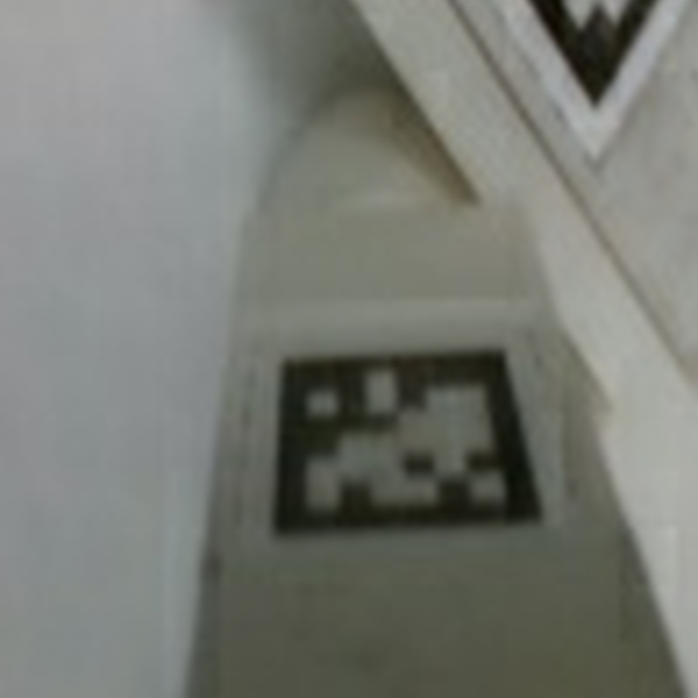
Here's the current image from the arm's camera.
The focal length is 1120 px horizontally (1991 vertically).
(1) Say whether the spot at pixel x=559, y=608 sits closer to the lens than the spot at pixel x=131, y=580 does.
Solution: Yes
(2) How far back from the lens is the spot at pixel x=694, y=402? No need to be exact.
Solution: Roughly 5 inches
(3) Is the spot at pixel x=181, y=39 set back farther from the camera than the spot at pixel x=388, y=10?
Solution: Yes
(4) Under 9 inches from the camera, the spot at pixel x=259, y=74?
Solution: Yes
(5) Tell me the distance from the camera to the spot at pixel x=131, y=324. No need to be exact.
Solution: Roughly 6 inches
(6) Tell me the distance between the spot at pixel x=181, y=39 and the spot at pixel x=131, y=580. No need to be exact.
Solution: Roughly 2 inches
(7) Determine the distance from the spot at pixel x=559, y=608 to the spot at pixel x=259, y=74. No need to be exact.
Solution: Roughly 3 inches
